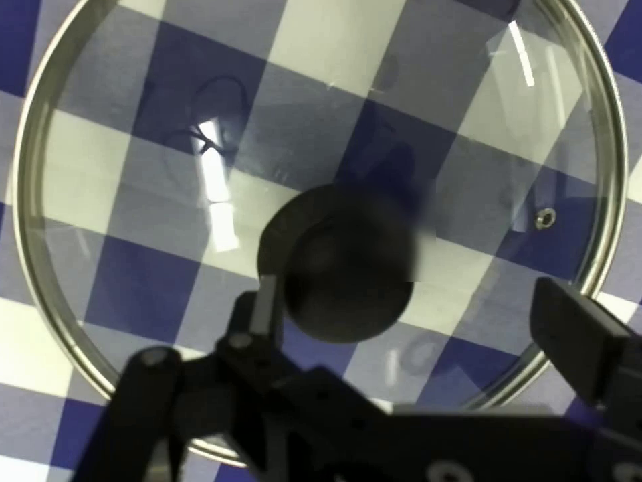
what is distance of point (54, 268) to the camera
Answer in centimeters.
21.6 cm
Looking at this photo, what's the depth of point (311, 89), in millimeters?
198 mm
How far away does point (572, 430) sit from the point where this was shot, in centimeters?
9.4 cm
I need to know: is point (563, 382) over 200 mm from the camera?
Yes
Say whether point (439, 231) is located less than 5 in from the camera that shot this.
No
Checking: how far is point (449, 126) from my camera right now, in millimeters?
208 mm
